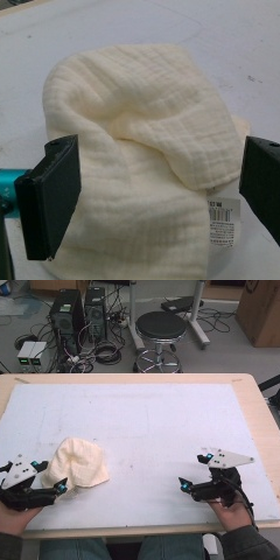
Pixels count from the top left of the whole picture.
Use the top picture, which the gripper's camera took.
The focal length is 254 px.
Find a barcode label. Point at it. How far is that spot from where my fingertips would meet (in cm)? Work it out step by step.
Where the fingertips would meet: at (158, 156), depth: about 11.4 cm
Barcode label: at (222, 217), depth: about 15.5 cm
Ahead = object depth - fingertip depth = 15.5 - 11.4 = 4.1 cm
Right of the fingertips: about 4.3 cm
Down from the fingertips: about 4.0 cm
Total distance = sqrt(ahead^2 + right^2 + down^2) = sqrt(4.1^2 + 4.3^2 + 4.0^2) = 7.2 cm
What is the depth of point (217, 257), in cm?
15.1
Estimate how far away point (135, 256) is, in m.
0.121
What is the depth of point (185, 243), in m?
0.121
